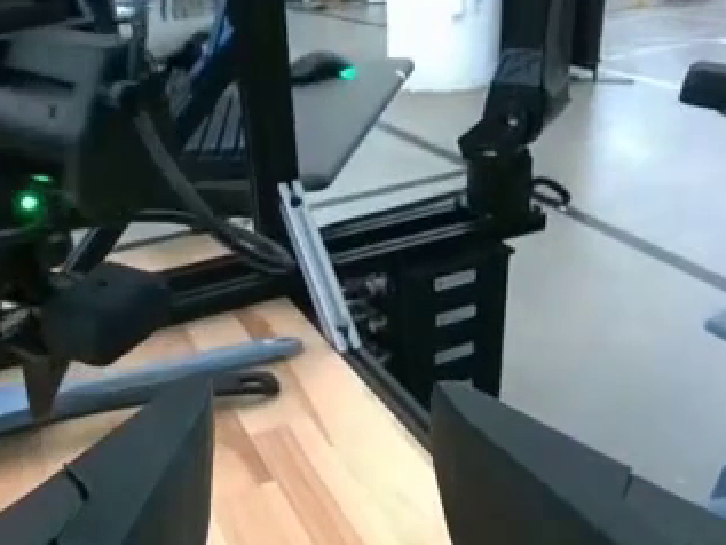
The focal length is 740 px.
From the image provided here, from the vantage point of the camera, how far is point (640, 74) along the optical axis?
4.209 meters

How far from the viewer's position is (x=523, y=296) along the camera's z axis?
2306mm

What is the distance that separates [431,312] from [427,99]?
3.516 meters

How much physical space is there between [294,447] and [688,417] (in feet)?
4.987

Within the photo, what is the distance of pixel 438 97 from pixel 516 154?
11.519 feet

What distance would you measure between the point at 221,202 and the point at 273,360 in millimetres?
246

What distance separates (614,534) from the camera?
66 mm

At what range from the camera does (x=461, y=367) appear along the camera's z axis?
773 millimetres

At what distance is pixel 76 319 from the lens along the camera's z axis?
347 mm

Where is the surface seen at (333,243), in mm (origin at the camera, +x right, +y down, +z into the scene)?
(-31, -27, 718)

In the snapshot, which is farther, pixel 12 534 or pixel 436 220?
pixel 436 220

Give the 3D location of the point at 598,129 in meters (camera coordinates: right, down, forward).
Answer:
(1.113, -0.687, 3.760)

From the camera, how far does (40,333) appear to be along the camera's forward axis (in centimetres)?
36.2

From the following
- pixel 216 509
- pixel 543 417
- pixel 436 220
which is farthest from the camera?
pixel 543 417

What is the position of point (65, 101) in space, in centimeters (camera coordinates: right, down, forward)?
(-12.1, -6.9, 28.8)

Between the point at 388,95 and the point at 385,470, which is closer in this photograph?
the point at 385,470

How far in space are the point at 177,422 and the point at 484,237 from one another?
669 millimetres

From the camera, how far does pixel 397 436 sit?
504 mm

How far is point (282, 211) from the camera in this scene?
62.3 cm

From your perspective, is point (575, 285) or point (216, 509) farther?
point (575, 285)

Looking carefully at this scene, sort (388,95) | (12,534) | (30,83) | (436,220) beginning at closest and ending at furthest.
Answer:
(12,534) < (30,83) < (436,220) < (388,95)

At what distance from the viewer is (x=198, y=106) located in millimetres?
580

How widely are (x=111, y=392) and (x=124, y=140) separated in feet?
0.944
